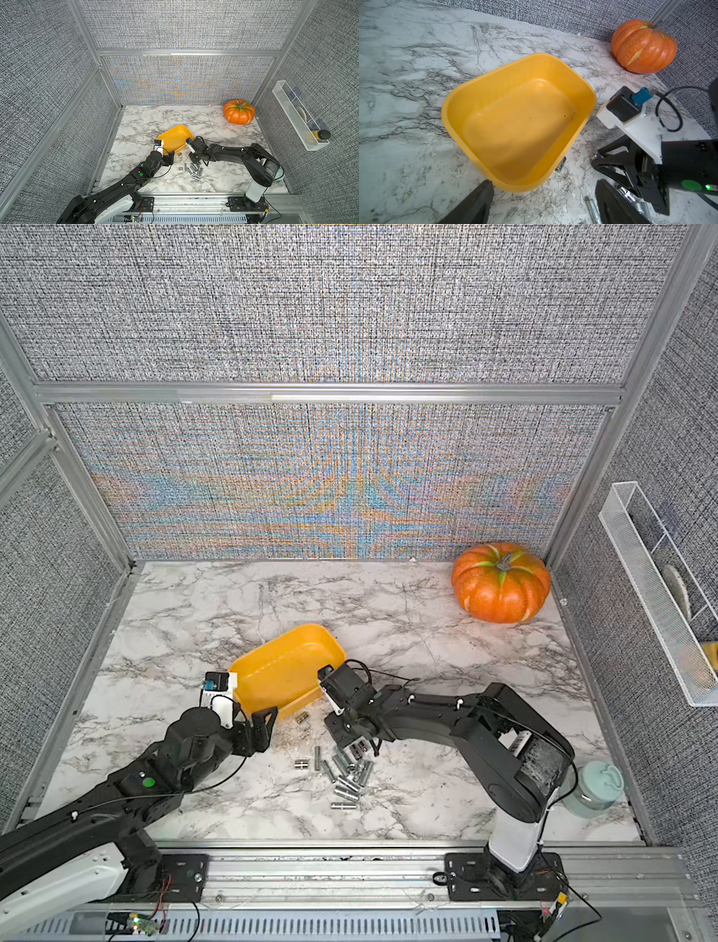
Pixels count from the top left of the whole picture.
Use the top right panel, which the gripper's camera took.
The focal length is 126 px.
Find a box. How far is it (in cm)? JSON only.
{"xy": [520, 120], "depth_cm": 23.2}
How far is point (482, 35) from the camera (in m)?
0.32
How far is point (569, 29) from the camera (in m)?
0.51
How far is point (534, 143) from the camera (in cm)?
21.9
